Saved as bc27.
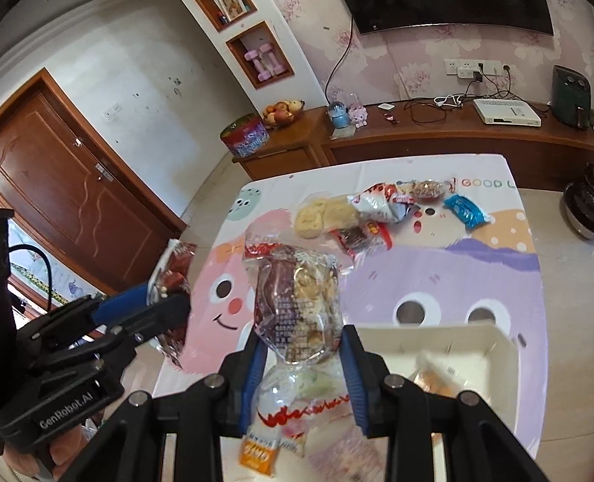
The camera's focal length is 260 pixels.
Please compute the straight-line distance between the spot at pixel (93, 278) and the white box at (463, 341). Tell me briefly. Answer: About 2.144 m.
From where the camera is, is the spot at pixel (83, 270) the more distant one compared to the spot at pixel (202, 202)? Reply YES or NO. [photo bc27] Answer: NO
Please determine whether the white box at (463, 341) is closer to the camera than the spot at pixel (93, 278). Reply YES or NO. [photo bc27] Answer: YES
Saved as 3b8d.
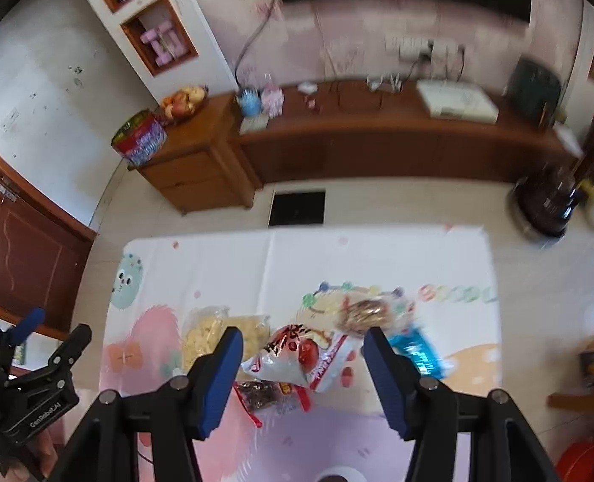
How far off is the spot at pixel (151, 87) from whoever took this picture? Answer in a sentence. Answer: Its depth is about 1.013 m.
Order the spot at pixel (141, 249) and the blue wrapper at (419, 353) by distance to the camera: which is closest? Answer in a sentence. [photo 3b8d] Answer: The blue wrapper at (419, 353) is closer.
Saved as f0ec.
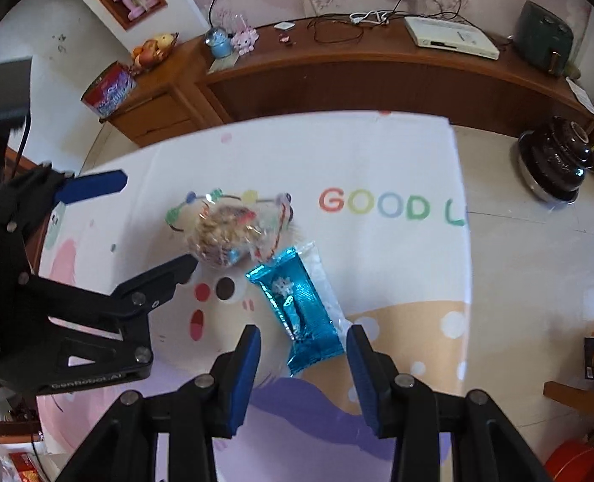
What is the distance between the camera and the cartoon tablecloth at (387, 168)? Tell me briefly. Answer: 0.189 m or so.
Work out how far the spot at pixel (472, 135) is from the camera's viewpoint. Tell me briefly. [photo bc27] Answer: 0.900 m or so.
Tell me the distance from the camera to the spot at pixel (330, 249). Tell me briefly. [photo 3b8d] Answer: Maybe 0.348 m.
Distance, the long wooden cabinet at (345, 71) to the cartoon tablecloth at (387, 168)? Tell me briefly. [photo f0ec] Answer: Around 0.799 m.
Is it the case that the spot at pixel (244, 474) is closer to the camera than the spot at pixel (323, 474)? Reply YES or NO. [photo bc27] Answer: NO
